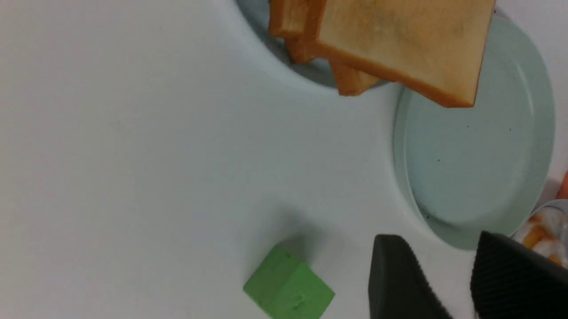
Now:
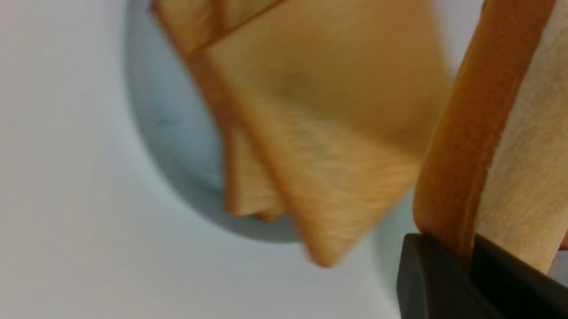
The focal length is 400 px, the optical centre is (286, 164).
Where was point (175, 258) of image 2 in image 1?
[210, 71]
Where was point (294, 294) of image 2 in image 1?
[302, 147]
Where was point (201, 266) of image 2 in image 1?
[230, 87]
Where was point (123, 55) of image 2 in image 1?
out of view
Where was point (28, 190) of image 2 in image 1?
out of view
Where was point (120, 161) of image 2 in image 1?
out of view
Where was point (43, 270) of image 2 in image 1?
[110, 36]
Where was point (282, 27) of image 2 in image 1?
out of view
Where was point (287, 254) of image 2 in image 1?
[302, 109]
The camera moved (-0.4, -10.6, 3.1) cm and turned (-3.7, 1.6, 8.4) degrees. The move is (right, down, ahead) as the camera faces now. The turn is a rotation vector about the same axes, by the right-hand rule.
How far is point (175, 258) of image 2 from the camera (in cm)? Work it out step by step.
Match in image 1: (210, 71)
Lens distortion: small
Corrected for the turn = (210, 71) rotated by (3.7, -1.6, -8.4) degrees = (182, 56)
Shift in y = 56 - 258 = -202 px
Pixels from centre = 56 - 164 = -108 px
Depth = (focal length * move down - pixels from centre * move ahead) / shift = (400 * (-10.6) - (-108) * 3.1) / (-202) = (-4240 - (-334.8)) / (-202) = -3905.2 / (-202) = 19.3 cm
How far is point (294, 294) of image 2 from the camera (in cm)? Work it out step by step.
Match in image 1: (302, 147)
Lens distortion: small
Corrected for the turn = (302, 147) rotated by (3.7, -1.6, -8.4) degrees = (286, 120)
Shift in y = 120 - 294 = -174 px
Pixels from centre = 120 - 164 = -44 px
Depth = (focal length * move down - pixels from centre * move ahead) / shift = (400 * (-10.6) - (-44) * 3.1) / (-174) = (-4240 - (-136.4)) / (-174) = -4103.6 / (-174) = 23.6 cm
